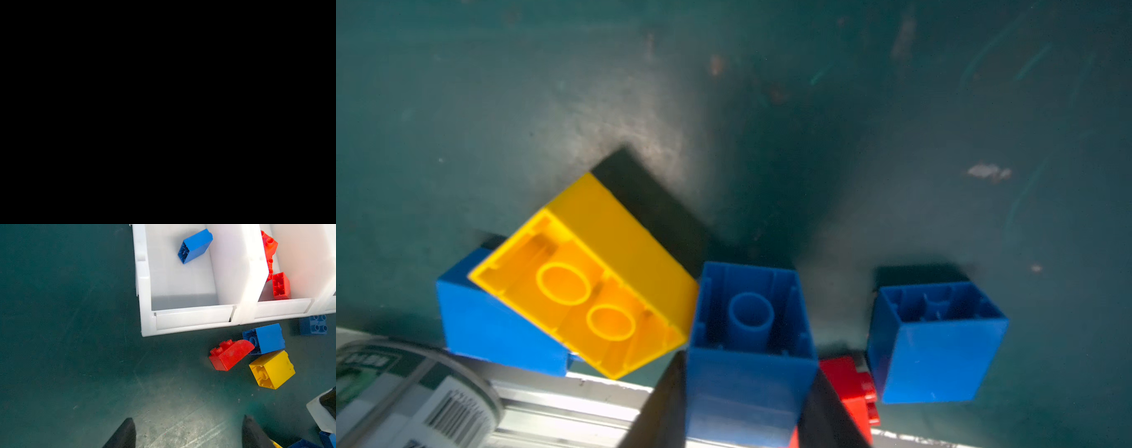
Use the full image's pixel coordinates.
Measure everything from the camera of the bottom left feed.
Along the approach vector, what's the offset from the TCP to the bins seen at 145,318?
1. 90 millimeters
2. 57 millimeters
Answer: 1
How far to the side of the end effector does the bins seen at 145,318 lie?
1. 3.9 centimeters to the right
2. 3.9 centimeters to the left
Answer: 2
